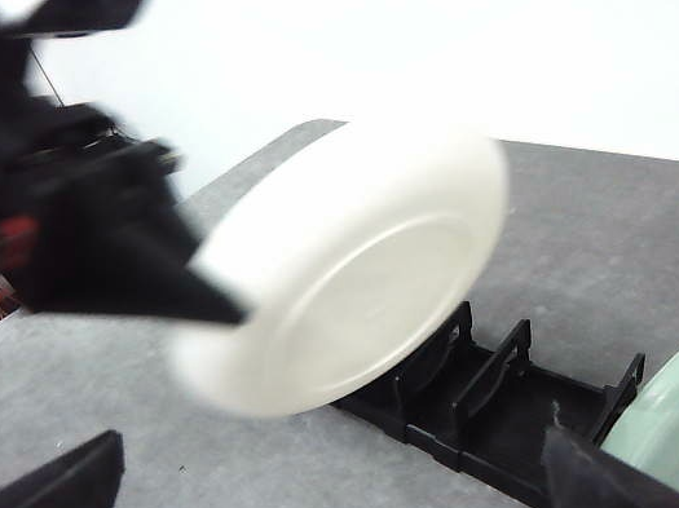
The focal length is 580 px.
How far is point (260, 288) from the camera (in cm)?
24.4
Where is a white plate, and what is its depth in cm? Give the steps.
Location: (358, 244)
Edges: (193, 391), (484, 138)
Size in pixels = sqrt((484 - 193)^2 + (391 - 138)^2) = 386 px
Actual size ≈ 18.2 cm
Depth = focal length * actual size / size in pixels = 580 * 18.2 / 386 = 27.3 cm
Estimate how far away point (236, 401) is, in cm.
28.6
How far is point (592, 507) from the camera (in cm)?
9.9
